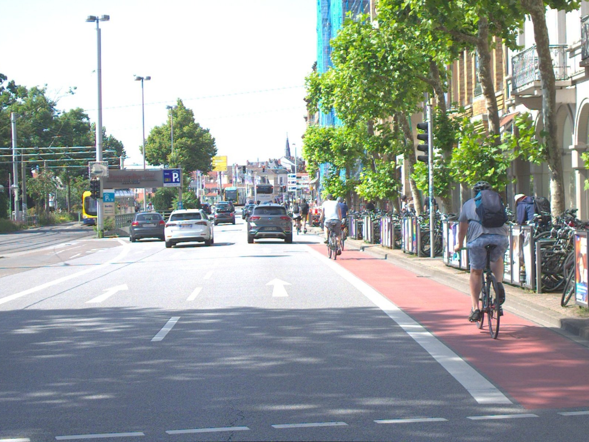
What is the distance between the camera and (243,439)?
26.4 ft

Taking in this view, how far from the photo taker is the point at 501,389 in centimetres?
1009

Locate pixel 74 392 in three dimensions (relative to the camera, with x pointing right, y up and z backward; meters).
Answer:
(-1.76, -1.36, -10.05)

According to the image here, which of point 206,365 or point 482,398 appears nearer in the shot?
point 482,398

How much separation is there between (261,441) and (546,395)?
9.42ft

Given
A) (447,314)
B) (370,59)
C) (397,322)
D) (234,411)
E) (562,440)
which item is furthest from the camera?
(370,59)

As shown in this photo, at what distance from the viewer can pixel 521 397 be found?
32.0 ft

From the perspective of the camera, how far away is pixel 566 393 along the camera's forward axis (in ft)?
32.3

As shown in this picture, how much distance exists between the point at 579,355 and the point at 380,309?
5.79 metres

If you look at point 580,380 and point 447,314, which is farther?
point 447,314

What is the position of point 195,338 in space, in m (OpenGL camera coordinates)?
(-1.08, -1.28, -13.79)

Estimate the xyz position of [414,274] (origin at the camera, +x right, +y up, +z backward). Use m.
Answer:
(2.51, -1.10, -26.45)

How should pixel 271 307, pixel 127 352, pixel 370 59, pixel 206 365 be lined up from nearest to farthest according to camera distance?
pixel 206 365 → pixel 127 352 → pixel 271 307 → pixel 370 59

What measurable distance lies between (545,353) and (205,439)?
211 inches

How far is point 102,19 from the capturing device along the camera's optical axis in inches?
2877

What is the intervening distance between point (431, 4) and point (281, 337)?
10414mm

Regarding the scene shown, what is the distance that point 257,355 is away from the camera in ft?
40.1

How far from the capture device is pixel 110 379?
10745 mm

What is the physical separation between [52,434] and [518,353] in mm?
5688

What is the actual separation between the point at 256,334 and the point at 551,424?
19.2 ft

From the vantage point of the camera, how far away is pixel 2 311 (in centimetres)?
1865

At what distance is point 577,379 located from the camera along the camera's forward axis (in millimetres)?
10656

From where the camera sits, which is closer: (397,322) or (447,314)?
(397,322)
